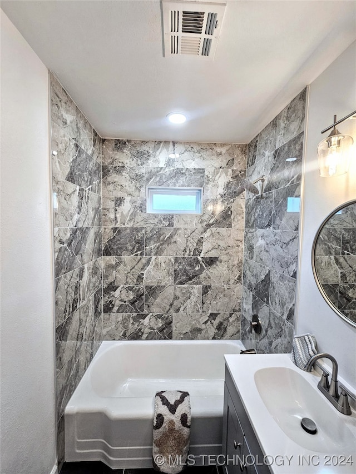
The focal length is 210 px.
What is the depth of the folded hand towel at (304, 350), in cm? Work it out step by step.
Edge pixels: (304, 334), (304, 370)
Actual size ≈ 20.8 cm
Size in pixels = 370 − 334 = 36 px
Depth = focal length × actual size ÷ size in pixels = 210 × 20.8 ÷ 36 = 121.3 cm
